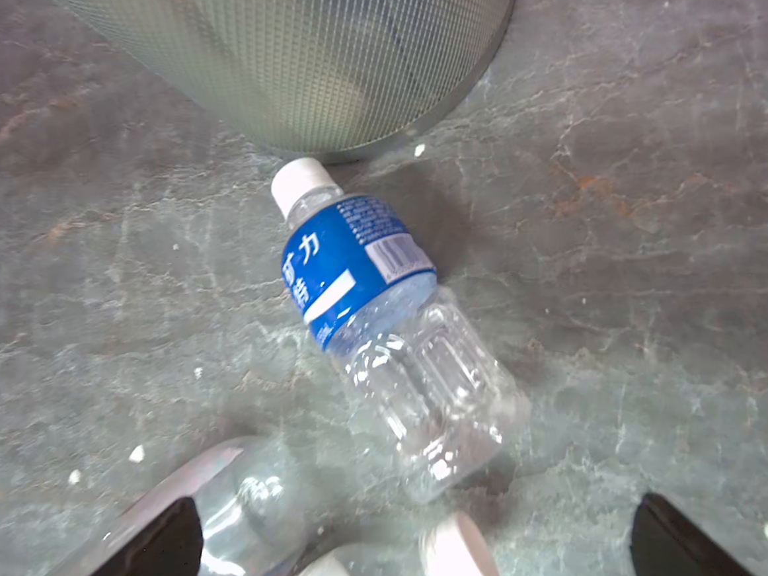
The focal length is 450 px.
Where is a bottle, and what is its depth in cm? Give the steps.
Position in the image: (388, 324)
Edge pixels: (287, 165), (481, 466)
Span in the image = √((481 - 287)² + (466 - 165)²) = 358 px
Physical span ≈ 16.0 cm
Depth = focal length × physical span / span in the image = 450 × 16.0 / 358 = 20.1 cm
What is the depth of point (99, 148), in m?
0.329
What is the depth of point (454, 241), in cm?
24.4
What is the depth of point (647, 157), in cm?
22.6
